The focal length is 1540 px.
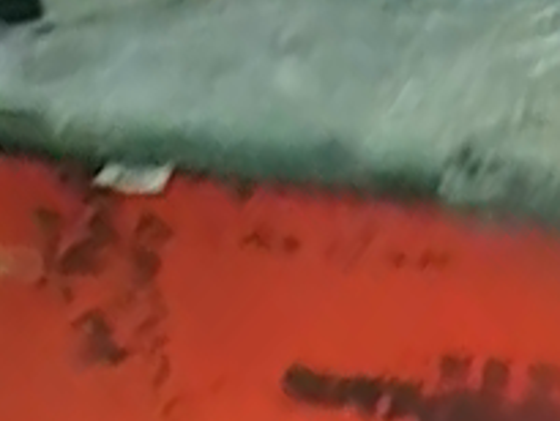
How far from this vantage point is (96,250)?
356 mm

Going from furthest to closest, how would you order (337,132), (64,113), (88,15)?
(88,15)
(64,113)
(337,132)

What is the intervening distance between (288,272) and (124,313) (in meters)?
0.04

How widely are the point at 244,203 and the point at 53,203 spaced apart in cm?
5.2

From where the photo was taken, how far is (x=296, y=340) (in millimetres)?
334

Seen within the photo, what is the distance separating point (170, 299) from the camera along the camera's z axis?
1.133 feet

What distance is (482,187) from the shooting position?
28.3cm

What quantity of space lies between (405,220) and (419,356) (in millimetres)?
30

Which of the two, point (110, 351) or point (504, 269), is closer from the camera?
point (504, 269)

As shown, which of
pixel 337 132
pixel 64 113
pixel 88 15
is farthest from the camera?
pixel 88 15

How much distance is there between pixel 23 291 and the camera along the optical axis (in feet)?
1.21

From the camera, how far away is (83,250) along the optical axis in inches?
14.15

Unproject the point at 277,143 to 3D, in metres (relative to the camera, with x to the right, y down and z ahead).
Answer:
(-0.001, -0.013, 0.309)

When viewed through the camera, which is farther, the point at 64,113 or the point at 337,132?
the point at 64,113

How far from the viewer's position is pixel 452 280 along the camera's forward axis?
0.31 m

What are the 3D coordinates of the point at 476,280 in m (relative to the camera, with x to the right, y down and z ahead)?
(0.039, 0.014, 0.307)

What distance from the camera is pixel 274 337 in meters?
0.34

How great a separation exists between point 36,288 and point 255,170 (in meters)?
0.08

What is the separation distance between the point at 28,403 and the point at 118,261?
5.4 cm

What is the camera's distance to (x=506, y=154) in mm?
279

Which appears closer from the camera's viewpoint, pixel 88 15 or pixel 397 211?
pixel 397 211

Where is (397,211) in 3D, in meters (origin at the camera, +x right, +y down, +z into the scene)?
(0.024, 0.000, 0.310)
